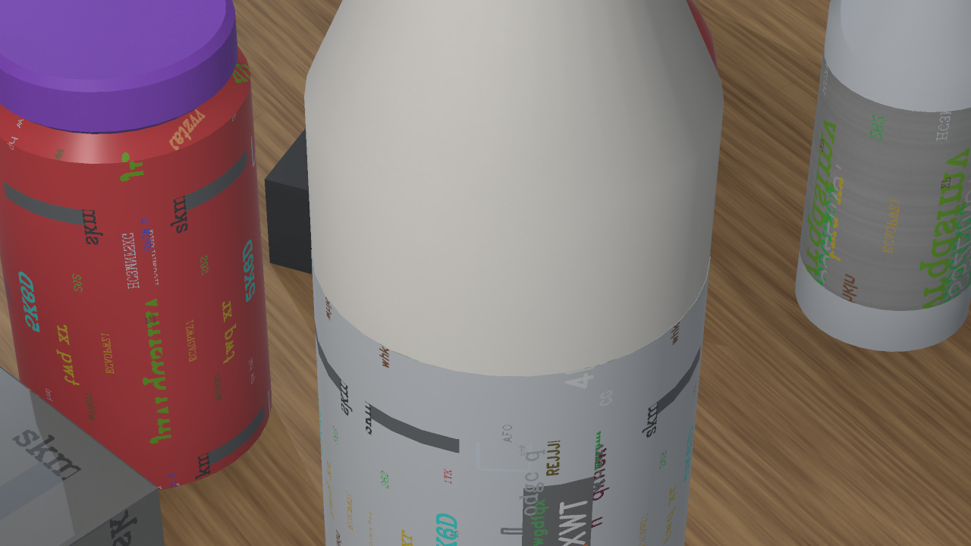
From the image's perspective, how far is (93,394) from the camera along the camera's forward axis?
57.3 centimetres

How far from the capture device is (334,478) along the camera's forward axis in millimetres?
458

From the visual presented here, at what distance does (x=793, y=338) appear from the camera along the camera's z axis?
25.63 inches

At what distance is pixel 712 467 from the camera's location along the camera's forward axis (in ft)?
2.002

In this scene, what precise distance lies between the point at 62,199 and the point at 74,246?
0.55 inches

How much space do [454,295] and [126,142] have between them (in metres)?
0.151

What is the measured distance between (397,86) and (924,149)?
0.248 meters

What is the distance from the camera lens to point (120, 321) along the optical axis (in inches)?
21.93

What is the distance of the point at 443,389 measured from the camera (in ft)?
1.369

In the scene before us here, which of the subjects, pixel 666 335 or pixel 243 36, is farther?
pixel 243 36

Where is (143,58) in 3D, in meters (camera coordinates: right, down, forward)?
(-0.078, -0.049, 0.525)

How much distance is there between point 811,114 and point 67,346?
0.906 feet

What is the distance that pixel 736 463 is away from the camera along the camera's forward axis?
2.006 ft

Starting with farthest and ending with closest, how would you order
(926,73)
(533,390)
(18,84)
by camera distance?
(926,73)
(18,84)
(533,390)

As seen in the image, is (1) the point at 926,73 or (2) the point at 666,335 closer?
(2) the point at 666,335

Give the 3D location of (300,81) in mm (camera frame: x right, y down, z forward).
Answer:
(-60, -62, 748)

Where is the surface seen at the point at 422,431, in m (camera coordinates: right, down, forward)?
(-0.012, 0.029, 0.426)

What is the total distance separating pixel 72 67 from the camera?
20.53 inches

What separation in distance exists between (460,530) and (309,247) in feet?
0.780

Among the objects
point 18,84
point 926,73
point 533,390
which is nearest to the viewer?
point 533,390

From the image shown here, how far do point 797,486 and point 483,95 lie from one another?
0.250 metres

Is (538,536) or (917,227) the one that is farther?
(917,227)

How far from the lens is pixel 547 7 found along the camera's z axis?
0.380 meters
